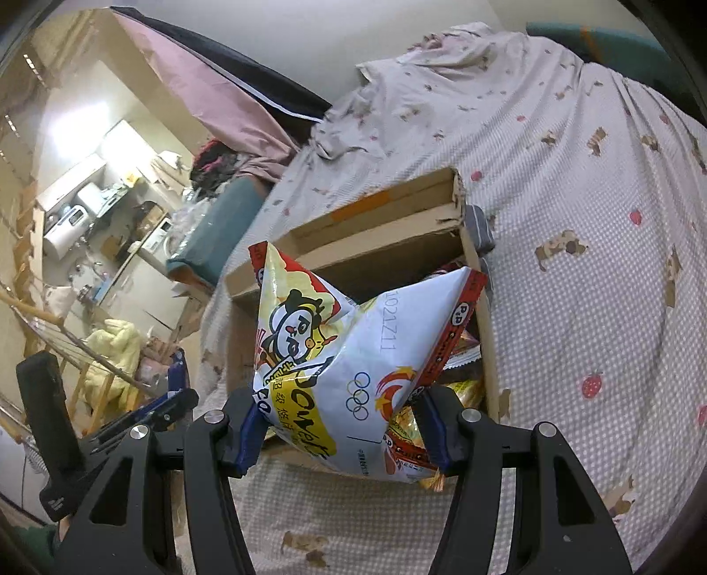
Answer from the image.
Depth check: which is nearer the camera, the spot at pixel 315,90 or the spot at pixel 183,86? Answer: the spot at pixel 183,86
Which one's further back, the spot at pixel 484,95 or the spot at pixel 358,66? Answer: the spot at pixel 358,66
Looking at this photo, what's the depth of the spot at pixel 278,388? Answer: about 7.9 centimetres
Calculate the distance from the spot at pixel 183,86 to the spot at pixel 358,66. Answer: about 89.0 centimetres
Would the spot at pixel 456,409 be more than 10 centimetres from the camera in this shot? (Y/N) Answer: N
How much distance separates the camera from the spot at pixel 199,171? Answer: about 89.2 centimetres
